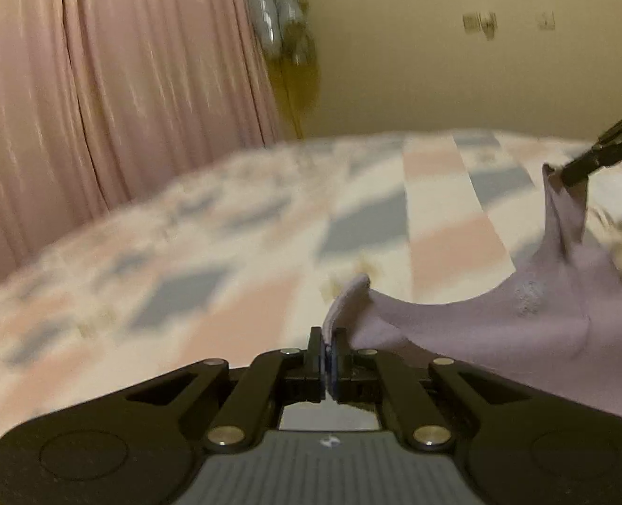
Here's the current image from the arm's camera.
lens-to-point at <104, 78> distance: 4.3 feet
the point at <273, 263> range from camera: 1.5 feet
the point at <173, 113> depth: 5.4 feet
the point at <522, 47> depth estimate: 4.1 feet
